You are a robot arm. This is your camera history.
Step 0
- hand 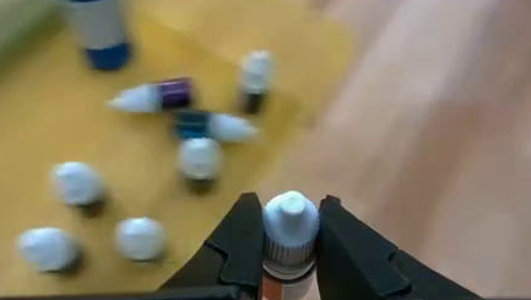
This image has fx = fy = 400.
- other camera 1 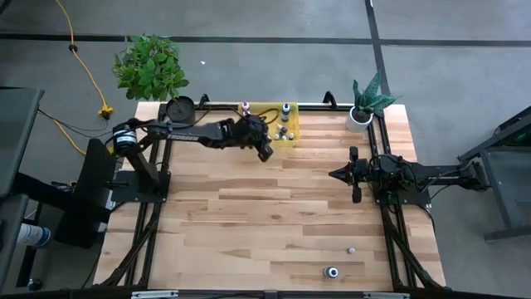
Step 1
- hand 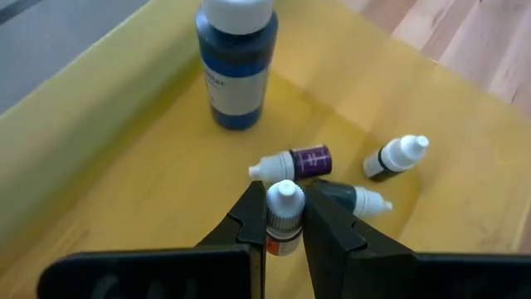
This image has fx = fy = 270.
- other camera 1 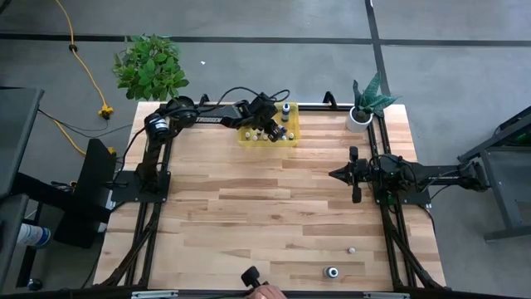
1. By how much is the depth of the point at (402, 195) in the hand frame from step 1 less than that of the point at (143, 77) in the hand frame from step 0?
8.4cm
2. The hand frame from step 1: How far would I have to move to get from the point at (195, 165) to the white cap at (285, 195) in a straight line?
~9.6cm
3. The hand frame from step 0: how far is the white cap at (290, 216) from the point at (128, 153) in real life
~17.2cm
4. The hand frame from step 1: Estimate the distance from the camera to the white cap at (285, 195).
~8.8cm
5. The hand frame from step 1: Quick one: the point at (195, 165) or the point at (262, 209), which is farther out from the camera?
the point at (195, 165)
